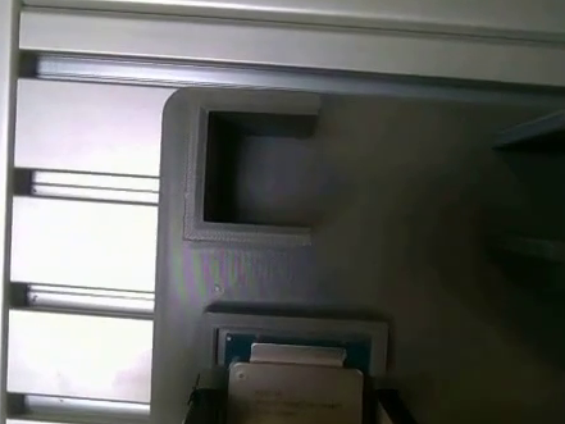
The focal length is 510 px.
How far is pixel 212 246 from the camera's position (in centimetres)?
16.5

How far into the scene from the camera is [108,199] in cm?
17.2

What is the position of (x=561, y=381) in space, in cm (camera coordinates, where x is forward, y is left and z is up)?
(17.0, -9.4, -5.7)

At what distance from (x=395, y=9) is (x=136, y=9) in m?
0.09

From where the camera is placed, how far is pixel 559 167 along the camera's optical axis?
0.17m

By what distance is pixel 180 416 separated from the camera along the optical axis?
16.3cm

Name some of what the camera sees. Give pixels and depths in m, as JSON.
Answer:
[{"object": "cpu", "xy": [294, 419], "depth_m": 0.151}, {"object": "grey holder", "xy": [268, 156], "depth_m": 0.166}]

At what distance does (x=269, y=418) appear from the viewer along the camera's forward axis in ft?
0.49

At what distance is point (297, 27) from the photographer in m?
0.17

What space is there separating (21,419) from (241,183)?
115 millimetres

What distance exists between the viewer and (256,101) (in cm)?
13.1

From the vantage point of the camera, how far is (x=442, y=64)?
0.17 metres

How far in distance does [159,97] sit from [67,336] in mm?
88

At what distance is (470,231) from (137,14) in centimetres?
13.1

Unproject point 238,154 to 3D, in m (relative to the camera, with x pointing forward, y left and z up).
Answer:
(0.166, 0.014, 0.018)
